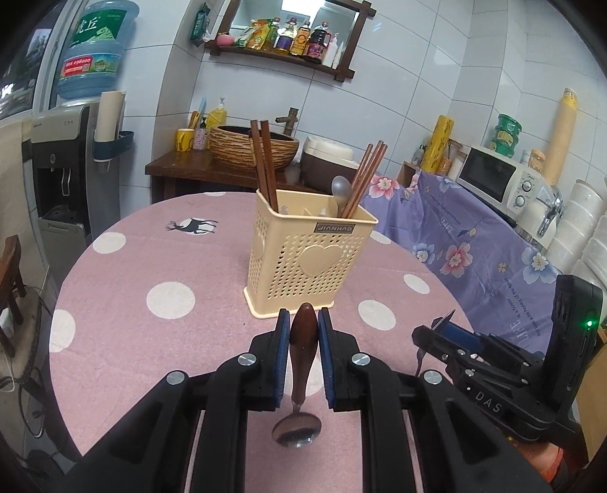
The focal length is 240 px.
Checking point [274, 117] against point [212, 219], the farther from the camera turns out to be point [274, 117].
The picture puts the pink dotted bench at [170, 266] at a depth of 32.7 centimetres.
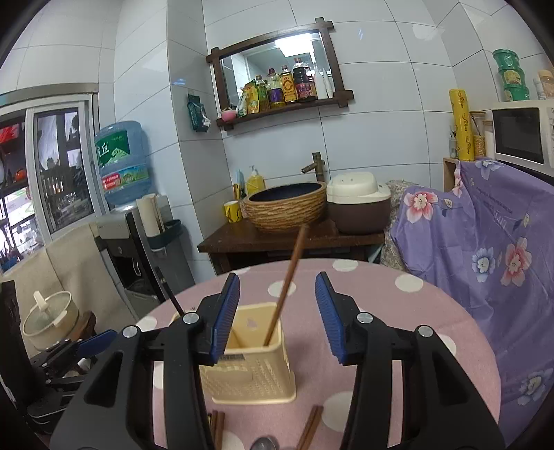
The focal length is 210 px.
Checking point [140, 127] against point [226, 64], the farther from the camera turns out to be point [226, 64].
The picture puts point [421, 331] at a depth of 6.5 centimetres.
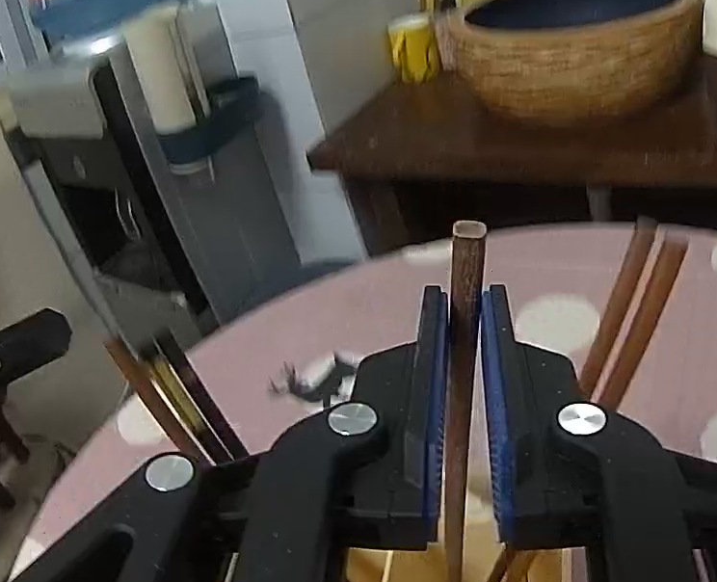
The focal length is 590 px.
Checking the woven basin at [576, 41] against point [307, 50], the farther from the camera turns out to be point [307, 50].
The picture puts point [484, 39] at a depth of 69.0 centimetres.
